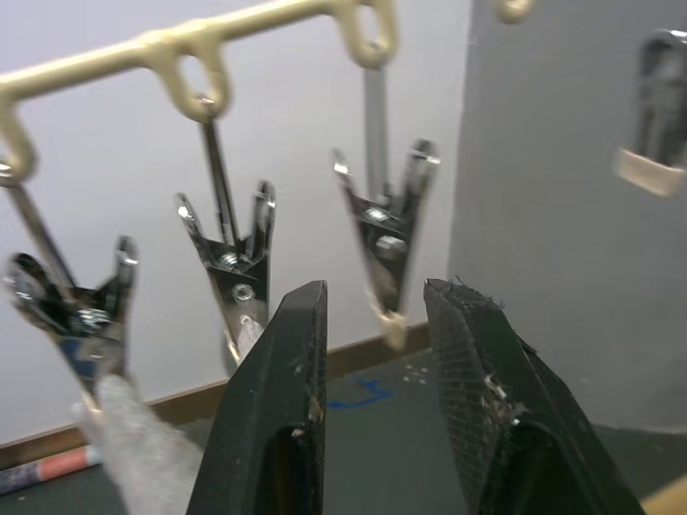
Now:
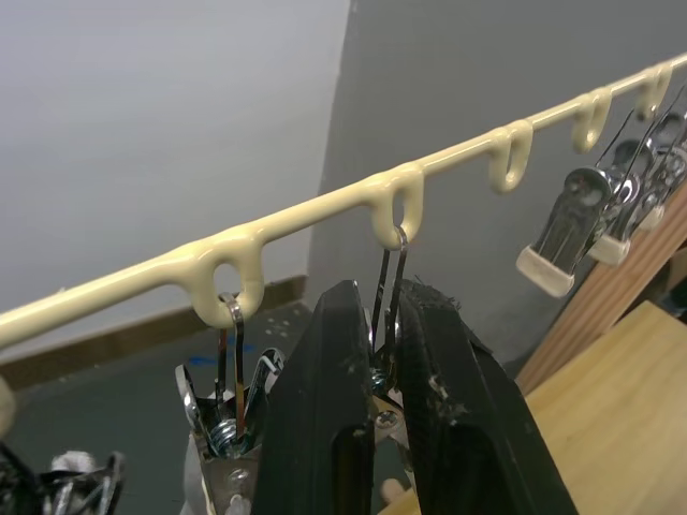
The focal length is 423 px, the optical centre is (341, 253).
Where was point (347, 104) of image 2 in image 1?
[473, 137]
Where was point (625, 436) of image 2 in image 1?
out of view
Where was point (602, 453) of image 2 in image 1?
out of view
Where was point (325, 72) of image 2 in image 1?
[449, 109]
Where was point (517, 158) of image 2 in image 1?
moved
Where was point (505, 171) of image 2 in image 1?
moved
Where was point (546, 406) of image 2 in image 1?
out of view
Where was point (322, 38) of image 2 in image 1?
[443, 77]
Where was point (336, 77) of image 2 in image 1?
[461, 113]
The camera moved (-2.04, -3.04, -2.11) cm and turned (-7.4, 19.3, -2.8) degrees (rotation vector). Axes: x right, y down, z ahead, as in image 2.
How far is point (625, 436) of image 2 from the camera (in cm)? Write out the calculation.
Same point in image 1: out of view, so can't triangulate
Depth by eye ≈ 36.7 cm
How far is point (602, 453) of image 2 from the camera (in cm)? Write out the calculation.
Same point in image 1: out of view, so can't triangulate
Depth by eye ≈ 35.1 cm
